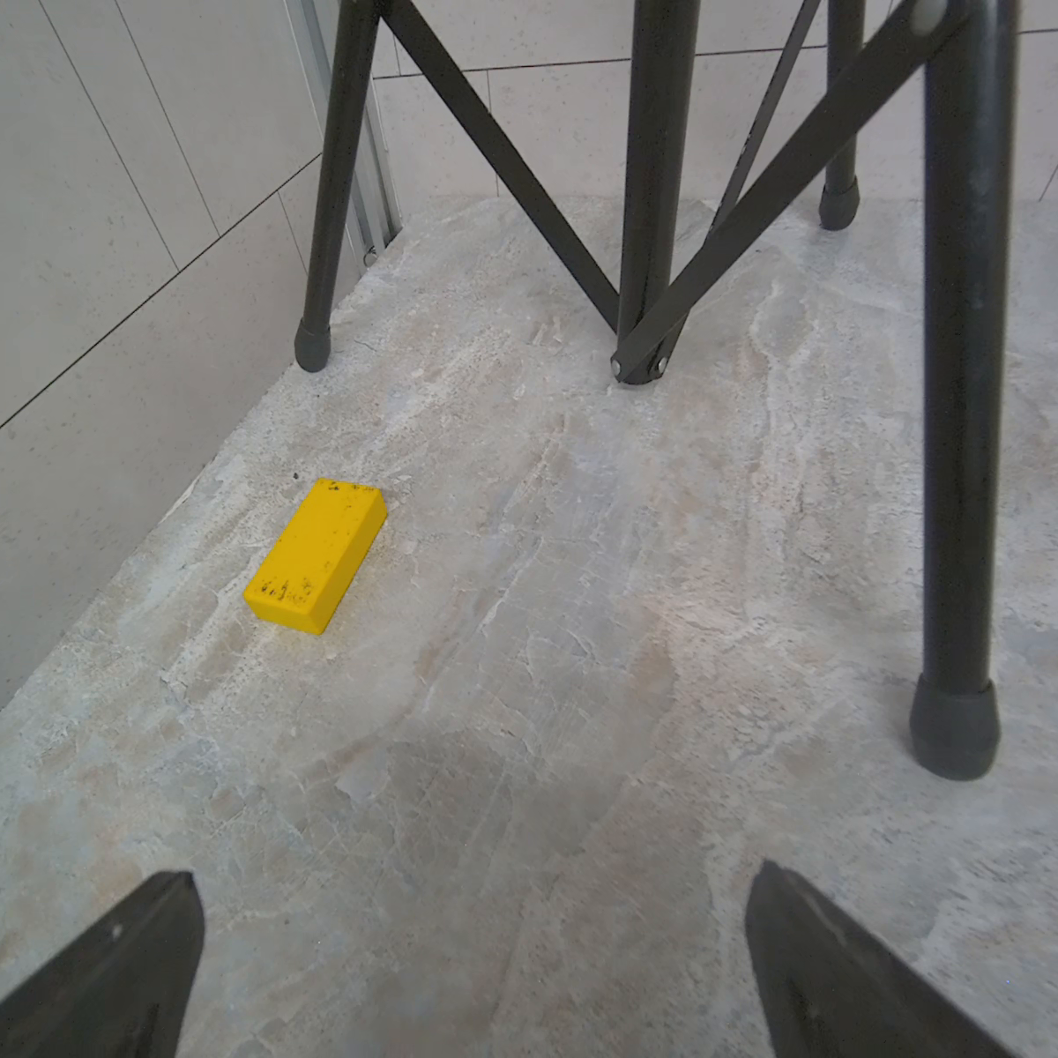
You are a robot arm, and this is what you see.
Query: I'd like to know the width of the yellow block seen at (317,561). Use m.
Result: approx. 0.03 m
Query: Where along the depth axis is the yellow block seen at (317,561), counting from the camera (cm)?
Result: approx. 22 cm
